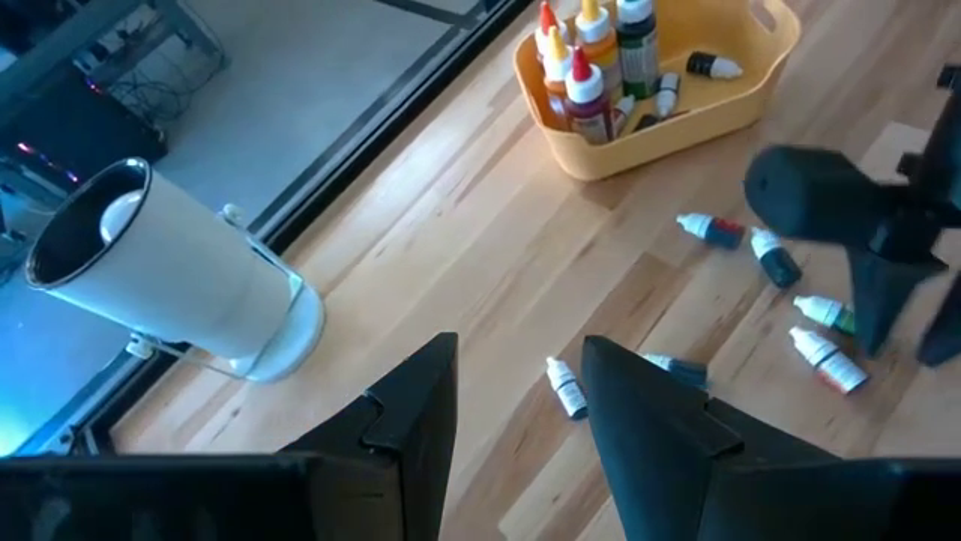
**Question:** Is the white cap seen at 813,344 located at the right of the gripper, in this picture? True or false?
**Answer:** true

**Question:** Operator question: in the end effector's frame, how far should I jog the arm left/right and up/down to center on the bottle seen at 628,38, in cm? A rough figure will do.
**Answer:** 11 cm right, then 10 cm up

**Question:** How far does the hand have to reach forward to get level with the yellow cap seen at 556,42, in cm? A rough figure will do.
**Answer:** 33 cm

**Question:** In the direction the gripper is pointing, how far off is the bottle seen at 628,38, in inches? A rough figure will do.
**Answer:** 14 in

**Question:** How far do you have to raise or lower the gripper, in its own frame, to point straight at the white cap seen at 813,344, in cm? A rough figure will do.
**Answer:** 9 cm down

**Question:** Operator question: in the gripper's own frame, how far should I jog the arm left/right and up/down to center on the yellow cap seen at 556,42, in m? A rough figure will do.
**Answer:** 0.05 m right, then 0.10 m up

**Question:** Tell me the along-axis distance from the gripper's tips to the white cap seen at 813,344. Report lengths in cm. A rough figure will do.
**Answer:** 18 cm

